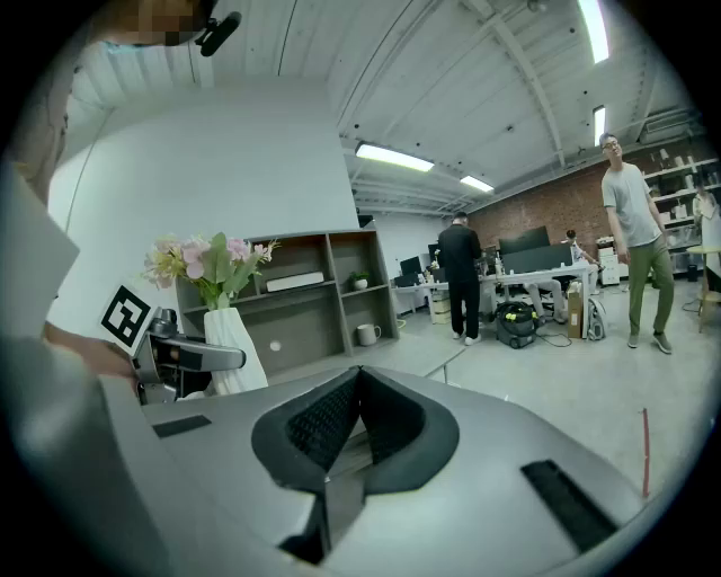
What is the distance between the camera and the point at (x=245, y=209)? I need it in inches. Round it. Looks like 27 inches.
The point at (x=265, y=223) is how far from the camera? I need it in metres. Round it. Its depth is about 0.72 metres.
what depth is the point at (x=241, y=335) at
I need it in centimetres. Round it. Maybe 19 centimetres.
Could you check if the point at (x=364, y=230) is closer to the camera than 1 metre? yes
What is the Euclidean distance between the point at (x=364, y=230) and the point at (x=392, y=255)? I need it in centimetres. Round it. I get 348 centimetres.
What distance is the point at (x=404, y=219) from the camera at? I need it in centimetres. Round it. 440 centimetres.
